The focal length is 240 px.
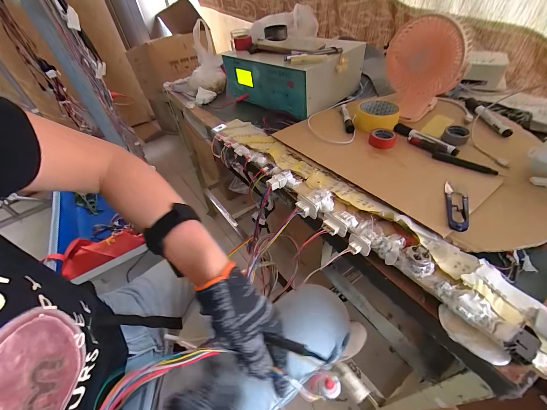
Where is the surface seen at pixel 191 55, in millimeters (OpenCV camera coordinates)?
(-444, -809, 1299)

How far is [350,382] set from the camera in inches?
8.61

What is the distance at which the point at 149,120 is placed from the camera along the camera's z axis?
2283mm

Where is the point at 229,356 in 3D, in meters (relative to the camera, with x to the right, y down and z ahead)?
(-0.056, 0.193, 0.306)

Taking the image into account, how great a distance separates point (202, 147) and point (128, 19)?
105.8cm

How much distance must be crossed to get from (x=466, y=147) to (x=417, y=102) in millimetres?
146

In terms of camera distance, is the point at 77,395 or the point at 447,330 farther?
the point at 447,330

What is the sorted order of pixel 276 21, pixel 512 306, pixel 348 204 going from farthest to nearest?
pixel 276 21 > pixel 348 204 > pixel 512 306

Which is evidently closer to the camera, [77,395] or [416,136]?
[77,395]

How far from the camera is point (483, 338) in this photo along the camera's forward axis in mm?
257

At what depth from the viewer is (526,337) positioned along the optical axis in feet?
0.751

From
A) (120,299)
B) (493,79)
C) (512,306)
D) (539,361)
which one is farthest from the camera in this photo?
(493,79)

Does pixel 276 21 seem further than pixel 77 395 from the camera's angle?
Yes

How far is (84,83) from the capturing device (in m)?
0.527

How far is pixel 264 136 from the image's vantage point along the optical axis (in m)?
0.554

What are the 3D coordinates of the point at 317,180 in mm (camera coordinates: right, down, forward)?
(79, -43, 434)

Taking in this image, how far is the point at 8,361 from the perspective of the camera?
0.162 metres

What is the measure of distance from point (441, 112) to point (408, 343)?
1.618ft

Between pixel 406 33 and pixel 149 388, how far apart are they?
2.628 feet

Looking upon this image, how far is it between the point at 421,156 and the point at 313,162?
8.11 inches

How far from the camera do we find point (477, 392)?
28.7cm

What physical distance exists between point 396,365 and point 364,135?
2.722ft

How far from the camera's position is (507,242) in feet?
1.023
